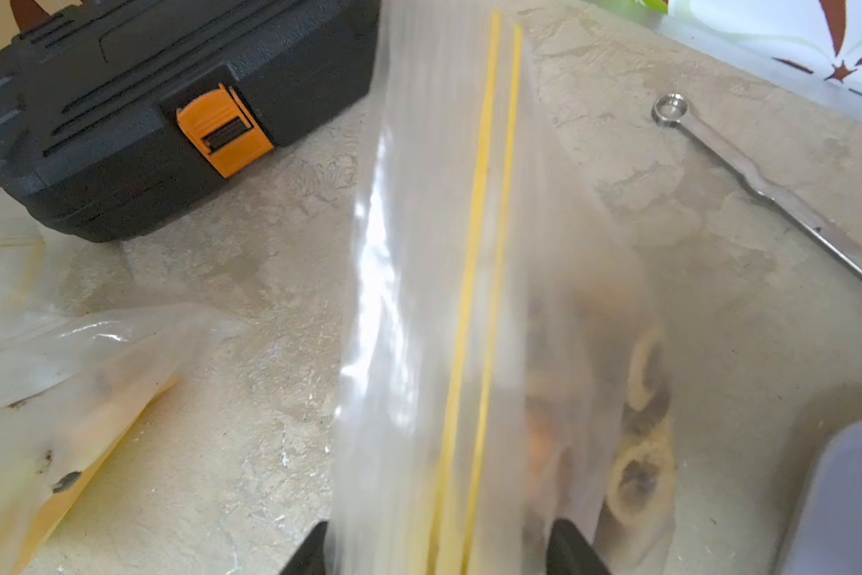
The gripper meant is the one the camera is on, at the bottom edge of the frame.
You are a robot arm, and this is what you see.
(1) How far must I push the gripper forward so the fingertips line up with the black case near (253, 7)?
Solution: Approx. 9.4 in.
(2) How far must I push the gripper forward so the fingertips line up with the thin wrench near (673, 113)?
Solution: Approx. 8.8 in.
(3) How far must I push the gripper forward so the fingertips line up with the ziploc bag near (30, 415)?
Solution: Approx. 3.3 in.
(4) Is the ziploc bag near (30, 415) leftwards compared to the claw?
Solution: Yes
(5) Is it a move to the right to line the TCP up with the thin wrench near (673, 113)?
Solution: Yes
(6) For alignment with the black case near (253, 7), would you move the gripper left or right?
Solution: Looks like left.
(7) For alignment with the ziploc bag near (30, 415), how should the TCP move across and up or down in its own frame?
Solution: The sideways and vertical offset from the gripper's axis to the ziploc bag near (30, 415) is 6.8 in to the left and 1.6 in down.
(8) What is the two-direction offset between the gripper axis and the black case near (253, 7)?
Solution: In the gripper frame, pointing the fingers straight at the black case near (253, 7) calls for a shift of 4.4 in to the left and 4.2 in up.
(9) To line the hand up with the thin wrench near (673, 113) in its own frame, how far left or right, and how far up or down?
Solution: The gripper should go 5.4 in to the right and 2.2 in up.
